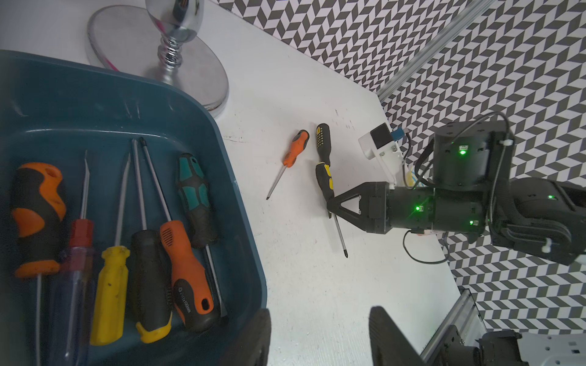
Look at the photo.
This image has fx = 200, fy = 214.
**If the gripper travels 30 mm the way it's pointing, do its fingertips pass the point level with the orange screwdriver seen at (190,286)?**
No

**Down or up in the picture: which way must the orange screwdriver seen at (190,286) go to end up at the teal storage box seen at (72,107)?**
Up

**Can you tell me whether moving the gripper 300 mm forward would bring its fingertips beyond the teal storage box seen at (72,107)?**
Yes

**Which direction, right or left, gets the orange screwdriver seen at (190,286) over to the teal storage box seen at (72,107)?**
Left

